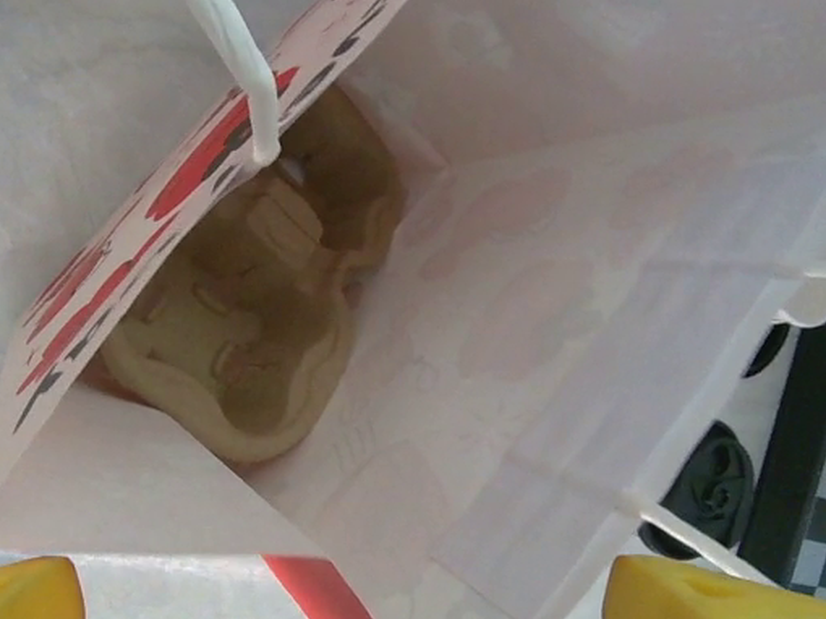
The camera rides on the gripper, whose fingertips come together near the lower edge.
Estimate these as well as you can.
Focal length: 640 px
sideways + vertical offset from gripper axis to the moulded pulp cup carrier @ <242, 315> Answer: 46 millimetres to the left, then 47 millimetres down
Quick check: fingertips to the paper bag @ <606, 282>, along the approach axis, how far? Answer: roughly 136 millimetres
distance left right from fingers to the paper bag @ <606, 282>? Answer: 91 millimetres to the right
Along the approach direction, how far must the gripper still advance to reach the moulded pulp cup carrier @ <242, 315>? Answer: roughly 214 millimetres
